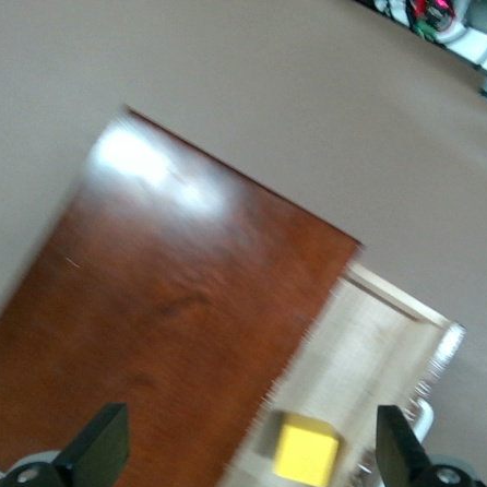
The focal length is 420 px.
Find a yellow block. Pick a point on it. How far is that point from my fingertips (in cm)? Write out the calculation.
Where the fingertips would meet: pixel (252, 426), depth ≈ 16.4 cm
Yellow block: pixel (304, 451), depth ≈ 40.2 cm
Forward = object depth - fingertip depth = 40.2 - 16.4 = 23.8 cm
Right of the fingertips ≈ 3.5 cm
Down from the fingertips ≈ 11.4 cm
Total distance = √(forward² + right² + down²) = √(23.8² + 3.5² + 11.4²) = 26.6 cm
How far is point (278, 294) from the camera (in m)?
0.373
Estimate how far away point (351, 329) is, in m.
0.456
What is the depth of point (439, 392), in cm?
56.5
